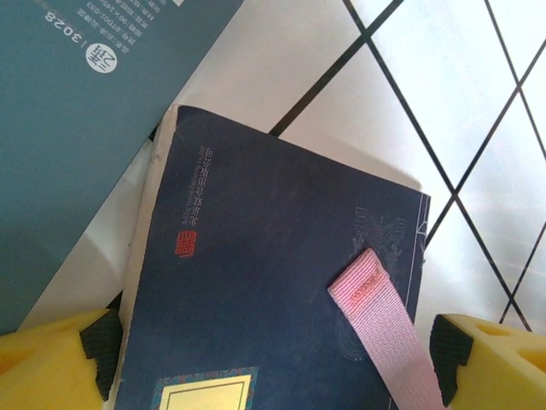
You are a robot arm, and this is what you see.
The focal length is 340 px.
depth at the dark blue book at <256, 282> ... 11.1cm
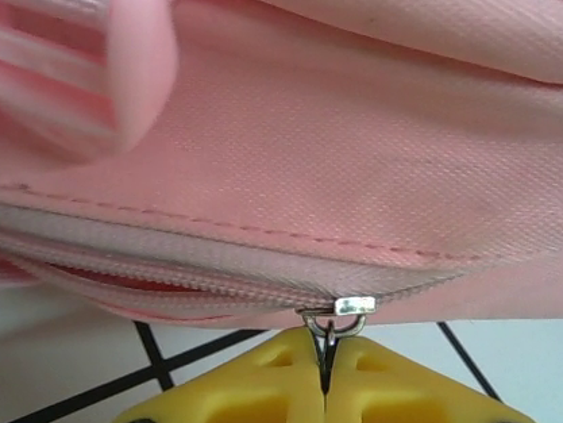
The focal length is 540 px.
depth at the spot at pixel <289, 266> ... 8.0cm
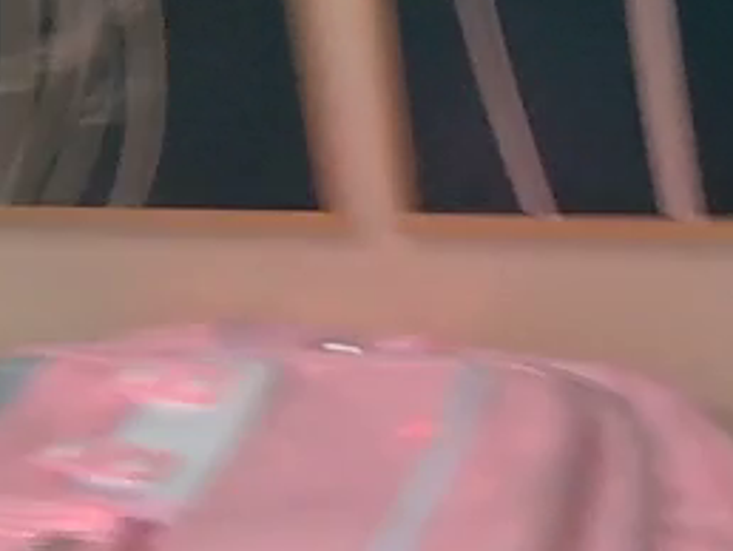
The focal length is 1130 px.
depth at the spot at pixel <38, 21> ... 63.2cm
